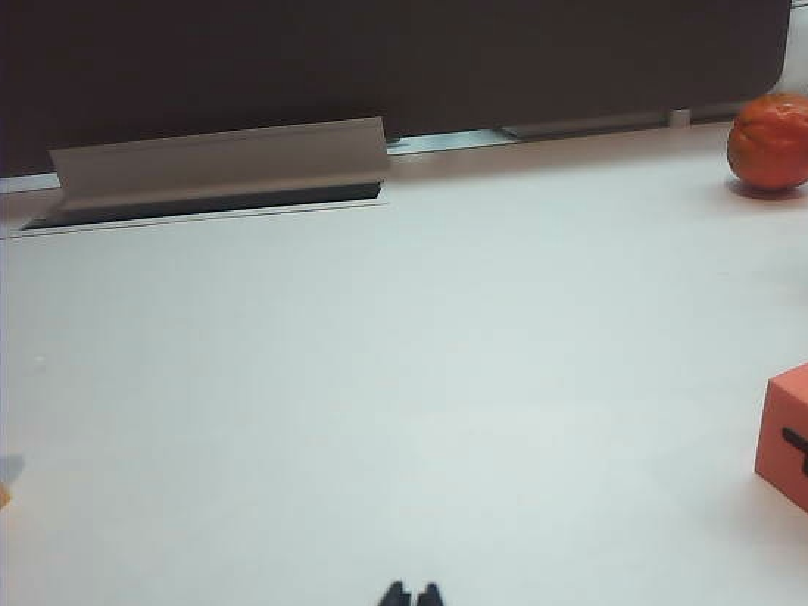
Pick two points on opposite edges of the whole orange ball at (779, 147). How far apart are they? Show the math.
Actual span ≈ 7.3 cm
Endpoints: (779, 94), (779, 189)
Apparent span = 189 − 94 = 95 px
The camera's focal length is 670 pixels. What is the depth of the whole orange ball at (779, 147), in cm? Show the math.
Depth = focal length × actual span ÷ apparent span = 670 × 7.3 ÷ 95 = 51.5 cm
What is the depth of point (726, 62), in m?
0.689
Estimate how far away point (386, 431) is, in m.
0.350
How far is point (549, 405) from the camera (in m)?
0.355
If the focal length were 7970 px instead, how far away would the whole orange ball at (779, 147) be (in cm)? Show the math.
Depth = focal length × actual span ÷ apparent span = 7970 × 7.3 ÷ 95 = 612.4 cm
